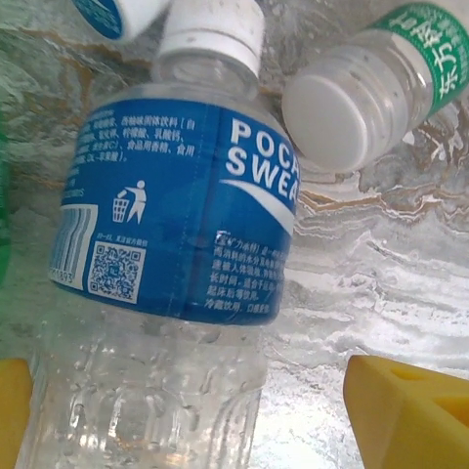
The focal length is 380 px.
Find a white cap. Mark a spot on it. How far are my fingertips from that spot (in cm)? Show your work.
Where the fingertips would meet: at (186, 379), depth ≈ 9.3 cm
White cap: at (222, 26), depth ≈ 10.3 cm
Forward = object depth − fingertip depth = 10.3 − 9.3 = 1.0 cm
Right of the fingertips ≈ 1.0 cm
Down from the fingertips ≈ -9.1 cm
Straight-line distance = √(forward² + right² + down²) = √(1.0² + 1.0² + (-9.1)²) = 9.2 cm
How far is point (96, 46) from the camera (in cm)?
14.0
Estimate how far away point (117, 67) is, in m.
0.142
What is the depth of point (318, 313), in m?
0.155
